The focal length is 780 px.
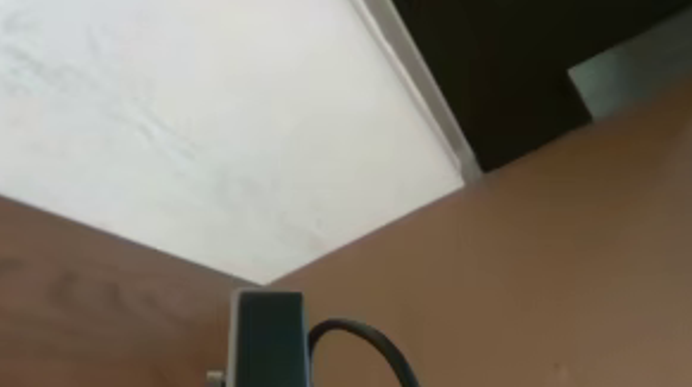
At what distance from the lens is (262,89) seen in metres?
0.72

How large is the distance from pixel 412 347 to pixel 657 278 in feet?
1.13

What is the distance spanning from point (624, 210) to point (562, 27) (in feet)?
0.92

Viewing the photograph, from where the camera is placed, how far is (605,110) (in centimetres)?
114.9

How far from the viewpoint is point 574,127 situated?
116.6cm

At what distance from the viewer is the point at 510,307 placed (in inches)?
43.74

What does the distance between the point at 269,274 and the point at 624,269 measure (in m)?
0.52

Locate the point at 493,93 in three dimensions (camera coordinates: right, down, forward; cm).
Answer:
(19.0, -12.9, 105.2)

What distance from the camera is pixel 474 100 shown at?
104.4 cm

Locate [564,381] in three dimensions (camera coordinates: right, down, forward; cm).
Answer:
(29.4, 25.6, 105.7)

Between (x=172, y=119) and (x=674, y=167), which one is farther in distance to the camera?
(x=674, y=167)

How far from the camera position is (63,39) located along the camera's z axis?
0.55m

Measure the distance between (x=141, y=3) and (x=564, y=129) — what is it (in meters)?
0.77

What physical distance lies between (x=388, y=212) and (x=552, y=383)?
0.33 m

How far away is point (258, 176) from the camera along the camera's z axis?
0.88 meters

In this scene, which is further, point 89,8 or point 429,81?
point 429,81

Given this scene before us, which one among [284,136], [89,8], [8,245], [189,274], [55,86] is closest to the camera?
[89,8]

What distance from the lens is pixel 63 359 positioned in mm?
656

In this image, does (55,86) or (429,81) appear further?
(429,81)

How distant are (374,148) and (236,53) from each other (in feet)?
1.05

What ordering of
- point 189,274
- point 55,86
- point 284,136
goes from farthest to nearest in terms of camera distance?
point 189,274 → point 284,136 → point 55,86

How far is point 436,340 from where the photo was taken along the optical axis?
113.0cm

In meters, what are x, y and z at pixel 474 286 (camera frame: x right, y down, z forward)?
(0.184, 0.136, 1.137)
